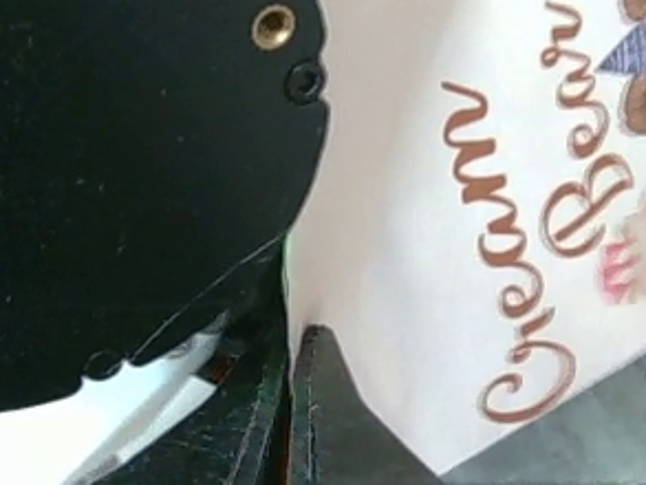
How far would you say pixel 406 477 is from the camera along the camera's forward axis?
0.084 meters

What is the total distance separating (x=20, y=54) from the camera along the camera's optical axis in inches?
3.48

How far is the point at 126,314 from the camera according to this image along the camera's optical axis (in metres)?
0.114

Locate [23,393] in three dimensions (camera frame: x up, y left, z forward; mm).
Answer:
(-20, 39, 113)

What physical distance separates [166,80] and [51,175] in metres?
0.017

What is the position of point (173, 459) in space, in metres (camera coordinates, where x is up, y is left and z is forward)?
(-0.022, 0.015, 0.088)

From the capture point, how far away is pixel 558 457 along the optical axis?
1.361 ft

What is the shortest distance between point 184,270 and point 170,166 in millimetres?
16

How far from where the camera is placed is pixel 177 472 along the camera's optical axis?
0.276 ft

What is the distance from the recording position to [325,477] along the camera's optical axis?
83mm

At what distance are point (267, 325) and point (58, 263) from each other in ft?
0.133

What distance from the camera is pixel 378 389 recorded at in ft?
0.548

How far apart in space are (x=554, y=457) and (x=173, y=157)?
35.8 cm

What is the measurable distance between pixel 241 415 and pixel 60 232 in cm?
3.0

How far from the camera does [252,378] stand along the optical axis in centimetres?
11.6

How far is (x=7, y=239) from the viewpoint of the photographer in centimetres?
10.0

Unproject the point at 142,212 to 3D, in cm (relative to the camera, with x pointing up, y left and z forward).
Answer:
(0.4, 2.2, 10.5)
